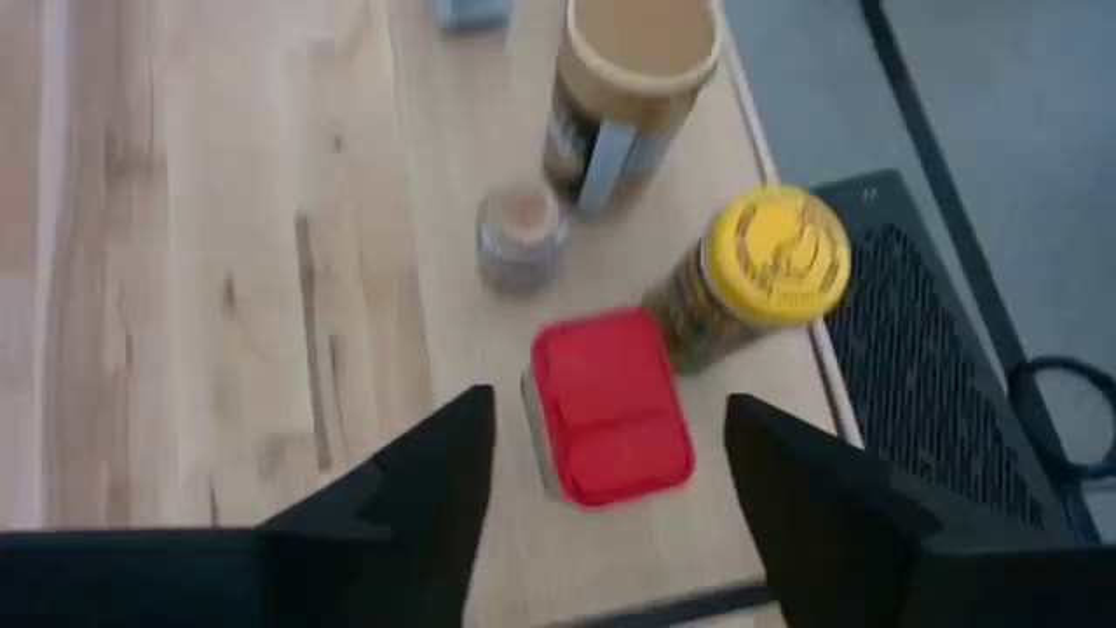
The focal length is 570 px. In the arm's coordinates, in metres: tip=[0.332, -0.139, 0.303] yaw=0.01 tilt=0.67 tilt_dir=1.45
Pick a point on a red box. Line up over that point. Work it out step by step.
Red box: at (607, 410)
Where the gripper would land: (565, 449)
Gap right in the image ≈ 0.014 m
Gap up in the image ≈ 0.013 m
Image right, in the arm's axes = (cos(yaw), sin(yaw)) = (cos(0.01), sin(0.01)) = (1.000, 0.010)
Image up, in the arm's axes = (-sin(yaw), cos(yaw)) = (-0.010, 1.000)
Move = gap right * image right + gap up * image up = 0.014 * (1.000, 0.010) + 0.013 * (-0.010, 1.000) = (0.014, 0.013) m
Target = tip + move = (0.332, -0.139) + (0.014, 0.013) = (0.346, -0.126) m
Length of the move = sqrt(0.014^2 + 0.013^2) = 0.019 m
Lined up to begin with (within 0.02 m)? 0.019 < 0.02, so yes
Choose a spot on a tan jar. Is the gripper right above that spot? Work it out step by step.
Tan jar: at (637, 70)
Where the gripper would land: (565, 449)
Gap right in the image ≈ 0.022 m
Gap up in the image ≈ 0.128 m
Image right, in the arm's axes = (cos(yaw), sin(yaw)) = (cos(0.01), sin(0.01)) = (1.000, 0.010)
Image up, in the arm's axes = (-sin(yaw), cos(yaw)) = (-0.010, 1.000)
Move = gap right * image right + gap up * image up = 0.022 * (1.000, 0.010) + 0.128 * (-0.010, 1.000) = (0.021, 0.128) m
Target = tip + move = (0.332, -0.139) + (0.021, 0.128) = (0.353, -0.011) m
Length of the move = sqrt(0.021^2 + 0.128^2) = 0.130 m
Lined up (within 0.02 m)? 0.130 >= 0.02, so no
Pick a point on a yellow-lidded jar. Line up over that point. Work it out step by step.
Yellow-lidded jar: at (766, 262)
Where the gripper would land: (565, 449)
Gap right in the image ≈ 0.063 m
Gap up in the image ≈ 0.058 m
Image right, in the arm's axes = (cos(yaw), sin(yaw)) = (cos(0.01), sin(0.01)) = (1.000, 0.010)
Image up, in the arm's axes = (-sin(yaw), cos(yaw)) = (-0.010, 1.000)
Move = gap right * image right + gap up * image up = 0.063 * (1.000, 0.010) + 0.058 * (-0.010, 1.000) = (0.062, 0.059) m
Target = tip + move = (0.332, -0.139) + (0.062, 0.059) = (0.394, -0.080) m
Length of the move = sqrt(0.062^2 + 0.059^2) = 0.086 m
Lined up to begin with (within 0.02 m)? 0.086 >= 0.02, so no
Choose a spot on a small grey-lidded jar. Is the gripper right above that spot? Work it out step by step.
Small grey-lidded jar: at (520, 236)
Where the gripper would land: (565, 449)
Gap right in the image ≈ -0.016 m
Gap up in the image ≈ 0.087 m
Image right, in the arm's axes = (cos(yaw), sin(yaw)) = (cos(0.01), sin(0.01)) = (1.000, 0.010)
Image up, in the arm's axes = (-sin(yaw), cos(yaw)) = (-0.010, 1.000)
Move = gap right * image right + gap up * image up = -0.016 * (1.000, 0.010) + 0.087 * (-0.010, 1.000) = (-0.017, 0.087) m
Target = tip + move = (0.332, -0.139) + (-0.017, 0.087) = (0.315, -0.052) m
Length of the move = sqrt((-0.017)^2 + 0.087^2) = 0.089 m
Lined up (within 0.02 m)? 0.089 >= 0.02, so no
